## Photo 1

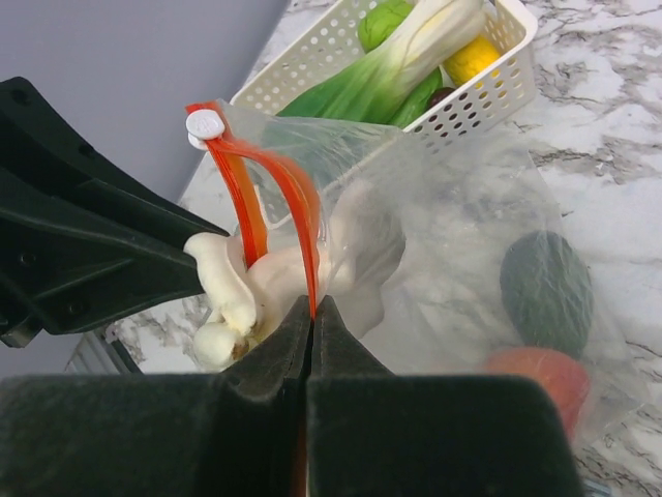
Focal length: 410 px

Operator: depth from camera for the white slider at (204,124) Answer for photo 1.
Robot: 14.7cm
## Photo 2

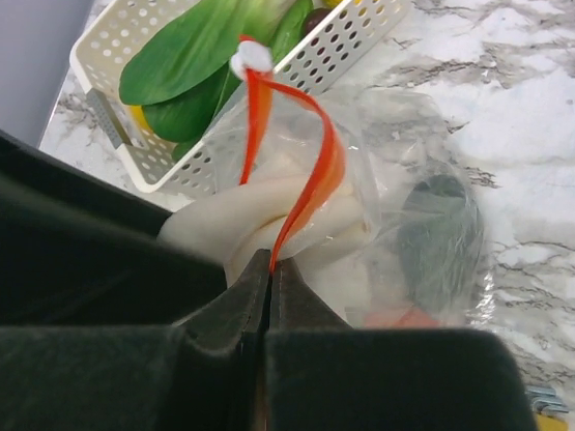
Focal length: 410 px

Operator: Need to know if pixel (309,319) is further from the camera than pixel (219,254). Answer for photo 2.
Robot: nope
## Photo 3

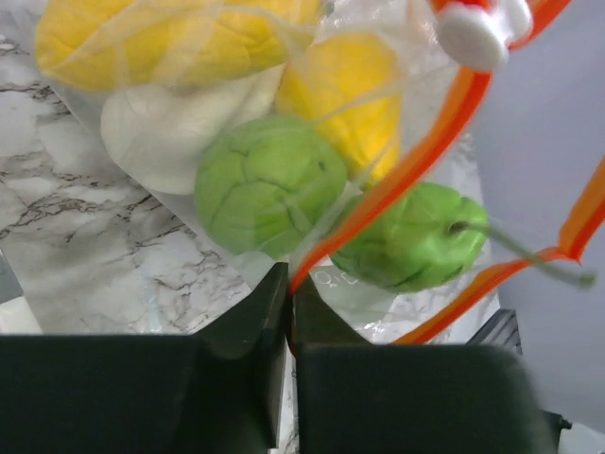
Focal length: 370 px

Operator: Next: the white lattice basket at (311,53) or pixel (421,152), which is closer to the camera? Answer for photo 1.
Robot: pixel (421,152)
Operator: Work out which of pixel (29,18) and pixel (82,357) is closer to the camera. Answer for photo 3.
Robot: pixel (82,357)
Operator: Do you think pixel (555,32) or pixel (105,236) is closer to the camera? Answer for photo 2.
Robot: pixel (105,236)
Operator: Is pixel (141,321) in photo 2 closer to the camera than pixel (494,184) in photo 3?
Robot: yep
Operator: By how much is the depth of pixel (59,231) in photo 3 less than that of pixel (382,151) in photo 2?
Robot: 13.4cm
